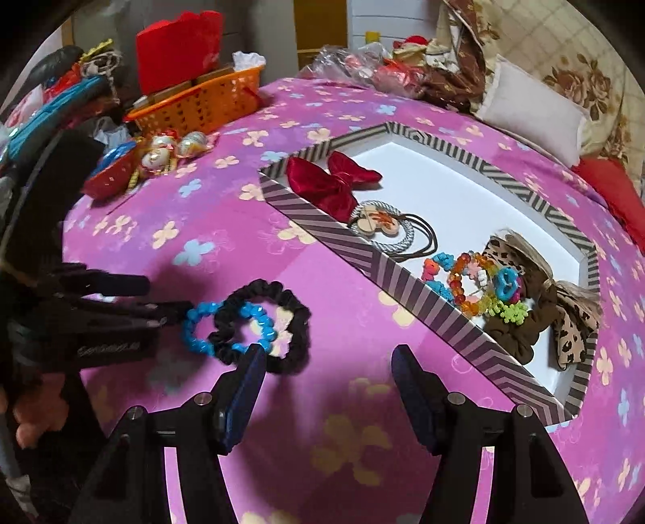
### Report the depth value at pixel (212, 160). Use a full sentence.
The distance from the camera to pixel (212, 160) is 32.7 cm.

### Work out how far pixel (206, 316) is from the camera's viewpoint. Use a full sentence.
The z-distance from the camera to pixel (206, 316) is 17.2 cm.

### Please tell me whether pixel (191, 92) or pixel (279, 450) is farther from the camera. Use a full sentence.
Of pixel (191, 92) and pixel (279, 450), the more distant from the viewpoint is pixel (191, 92).

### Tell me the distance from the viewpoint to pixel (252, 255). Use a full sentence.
The range from the camera to pixel (252, 255) is 20.5 cm.

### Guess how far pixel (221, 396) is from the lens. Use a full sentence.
Along the camera's viewing axis, pixel (221, 396) is 7.6 cm out.

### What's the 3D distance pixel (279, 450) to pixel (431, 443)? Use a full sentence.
Measured point to point, pixel (279, 450) and pixel (431, 443) are 9.5 cm apart.

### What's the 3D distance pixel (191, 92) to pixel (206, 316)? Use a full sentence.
The distance of pixel (191, 92) from pixel (206, 316) is about 43.7 cm.

